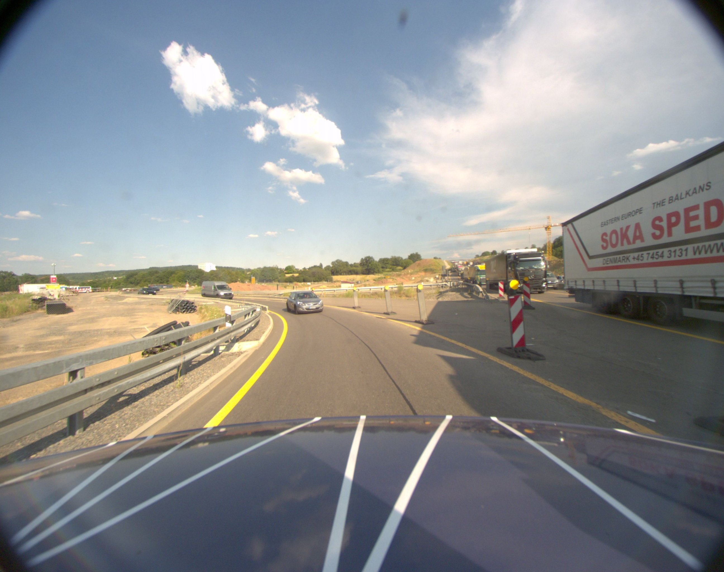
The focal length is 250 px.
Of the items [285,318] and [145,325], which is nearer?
[285,318]

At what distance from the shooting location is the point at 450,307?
15478mm

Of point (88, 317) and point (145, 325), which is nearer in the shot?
point (145, 325)

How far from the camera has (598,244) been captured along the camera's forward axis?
9.36 m

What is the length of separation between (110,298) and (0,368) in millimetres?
48043

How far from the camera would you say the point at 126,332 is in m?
16.2

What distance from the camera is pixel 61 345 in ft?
43.4

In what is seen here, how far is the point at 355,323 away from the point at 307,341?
3673 millimetres

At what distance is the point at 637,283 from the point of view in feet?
24.2

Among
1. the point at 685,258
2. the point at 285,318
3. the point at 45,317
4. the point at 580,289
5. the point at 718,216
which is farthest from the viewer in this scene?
the point at 45,317

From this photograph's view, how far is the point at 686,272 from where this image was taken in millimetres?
5934

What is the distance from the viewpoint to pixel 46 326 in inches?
738

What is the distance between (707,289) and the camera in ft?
17.9

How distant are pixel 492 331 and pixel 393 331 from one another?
3.24 metres

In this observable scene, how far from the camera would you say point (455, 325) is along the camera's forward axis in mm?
9727

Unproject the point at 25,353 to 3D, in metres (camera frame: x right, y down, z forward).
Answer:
(-16.19, 3.07, 12.18)

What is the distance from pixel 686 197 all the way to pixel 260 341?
1169 cm

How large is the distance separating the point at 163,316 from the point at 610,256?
3042 cm

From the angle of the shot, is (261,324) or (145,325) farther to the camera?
(145,325)

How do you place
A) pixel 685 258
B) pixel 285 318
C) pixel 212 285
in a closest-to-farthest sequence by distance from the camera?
pixel 685 258 < pixel 285 318 < pixel 212 285

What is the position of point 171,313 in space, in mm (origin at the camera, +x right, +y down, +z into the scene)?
(-18507, 2399, 24499)

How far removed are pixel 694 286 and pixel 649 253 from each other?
1.58m

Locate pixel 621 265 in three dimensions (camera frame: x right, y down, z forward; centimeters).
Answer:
(824, -75, 812)
